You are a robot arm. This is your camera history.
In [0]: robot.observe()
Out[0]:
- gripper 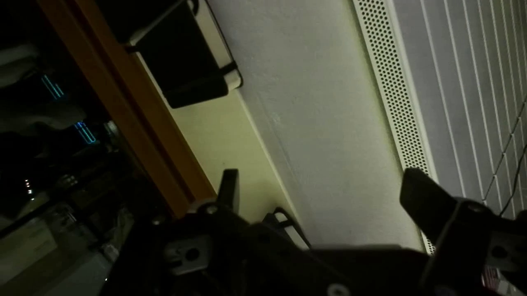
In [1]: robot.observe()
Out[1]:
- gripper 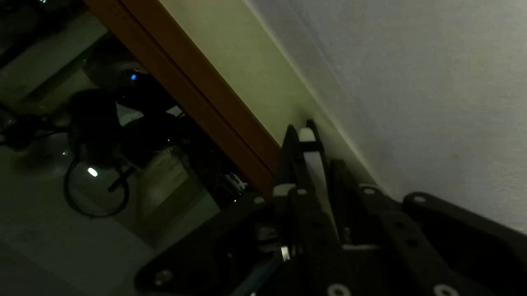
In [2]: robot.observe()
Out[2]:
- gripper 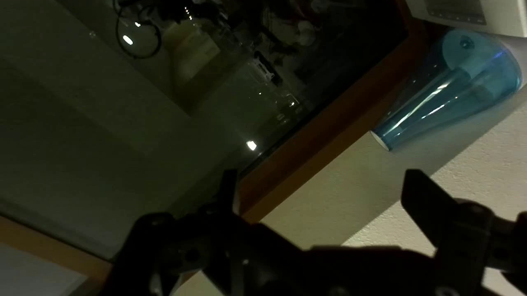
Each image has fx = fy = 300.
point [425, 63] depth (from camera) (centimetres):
49.3
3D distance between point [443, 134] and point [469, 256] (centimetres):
43.4
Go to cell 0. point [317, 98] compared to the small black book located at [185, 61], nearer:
small black book located at [185, 61]
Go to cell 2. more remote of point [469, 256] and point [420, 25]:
point [420, 25]
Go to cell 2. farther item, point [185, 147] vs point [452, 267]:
point [185, 147]
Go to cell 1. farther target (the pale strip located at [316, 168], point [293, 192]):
pale strip located at [316, 168]
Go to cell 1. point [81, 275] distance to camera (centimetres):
353.5
